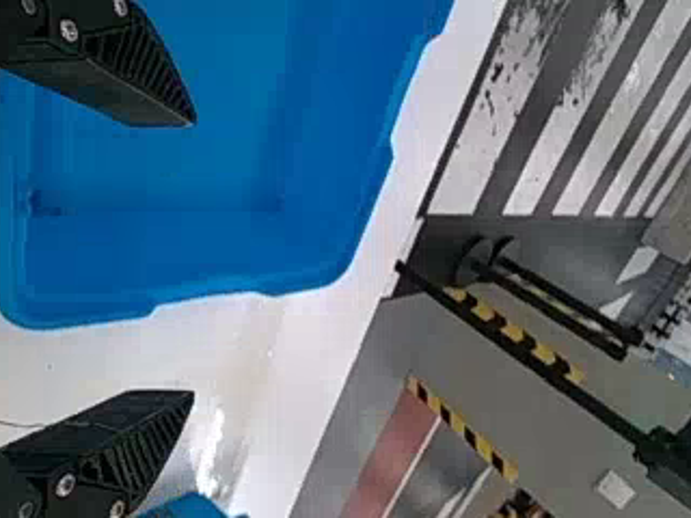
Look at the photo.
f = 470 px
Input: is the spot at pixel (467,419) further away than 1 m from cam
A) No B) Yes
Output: B)
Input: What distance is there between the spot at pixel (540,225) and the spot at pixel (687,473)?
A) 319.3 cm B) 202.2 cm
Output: B)
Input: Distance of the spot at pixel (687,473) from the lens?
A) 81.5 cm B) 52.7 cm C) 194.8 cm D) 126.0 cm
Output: D)
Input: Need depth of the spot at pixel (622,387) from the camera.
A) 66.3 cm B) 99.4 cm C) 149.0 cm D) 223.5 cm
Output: D)
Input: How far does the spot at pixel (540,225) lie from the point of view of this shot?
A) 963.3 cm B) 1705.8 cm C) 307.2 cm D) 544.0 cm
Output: C)
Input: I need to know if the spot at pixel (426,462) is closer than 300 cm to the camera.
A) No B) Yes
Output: A)
